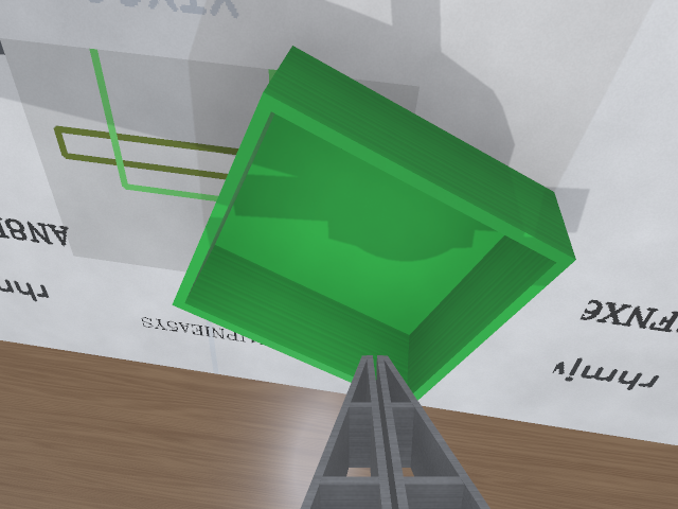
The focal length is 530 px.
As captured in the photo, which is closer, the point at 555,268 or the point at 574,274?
the point at 555,268

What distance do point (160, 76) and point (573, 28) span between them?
15.1 cm

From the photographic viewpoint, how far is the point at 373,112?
0.603 feet

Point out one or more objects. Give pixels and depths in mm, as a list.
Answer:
- tray (368, 234): 236 mm

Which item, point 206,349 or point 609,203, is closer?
point 609,203

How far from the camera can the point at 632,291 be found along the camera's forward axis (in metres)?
0.239

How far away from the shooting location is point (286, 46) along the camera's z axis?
0.191 meters

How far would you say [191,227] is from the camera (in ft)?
0.826

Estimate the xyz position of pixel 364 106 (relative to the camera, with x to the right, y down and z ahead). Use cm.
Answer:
(0.9, -5.2, 18.4)

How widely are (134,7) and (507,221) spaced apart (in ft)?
0.500

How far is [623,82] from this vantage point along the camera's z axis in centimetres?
18.3

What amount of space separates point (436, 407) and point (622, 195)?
0.164 meters

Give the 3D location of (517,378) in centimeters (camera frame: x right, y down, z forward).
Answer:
(9.7, 6.7, 28.7)

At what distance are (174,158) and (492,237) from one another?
0.142m

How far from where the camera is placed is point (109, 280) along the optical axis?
0.283m

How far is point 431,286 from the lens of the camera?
250 mm

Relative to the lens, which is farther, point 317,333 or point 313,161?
point 317,333

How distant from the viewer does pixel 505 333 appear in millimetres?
267
